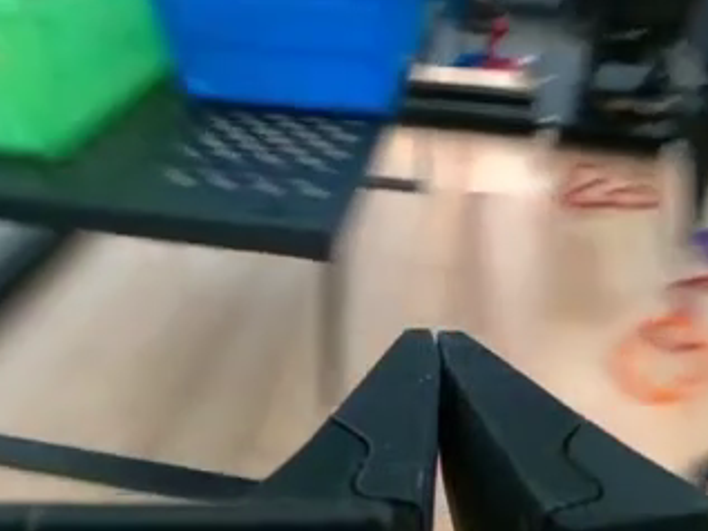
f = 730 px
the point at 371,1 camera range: 26.1 cm
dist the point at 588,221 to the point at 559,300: 10.7 cm
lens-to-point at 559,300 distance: 42.7 cm
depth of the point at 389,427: 7.4 cm
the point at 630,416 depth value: 34.6 cm
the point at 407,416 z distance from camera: 7.7 cm
